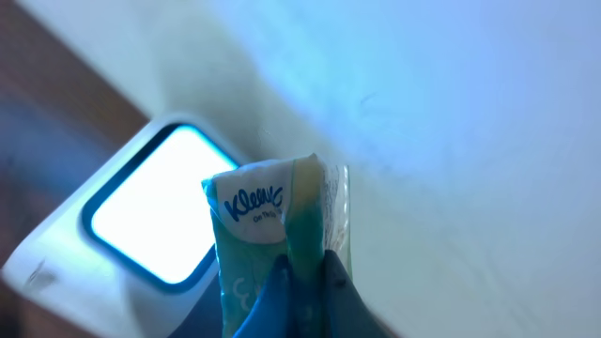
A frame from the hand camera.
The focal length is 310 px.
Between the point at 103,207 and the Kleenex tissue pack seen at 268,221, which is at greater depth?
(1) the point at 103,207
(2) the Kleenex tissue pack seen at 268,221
1
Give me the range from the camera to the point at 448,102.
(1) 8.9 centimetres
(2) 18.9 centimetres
2
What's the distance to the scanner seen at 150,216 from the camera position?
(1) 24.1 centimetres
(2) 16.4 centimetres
2
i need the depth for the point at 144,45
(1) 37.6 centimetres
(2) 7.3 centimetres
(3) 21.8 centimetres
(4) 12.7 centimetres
3
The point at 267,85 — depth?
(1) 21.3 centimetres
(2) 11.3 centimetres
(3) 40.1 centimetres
1
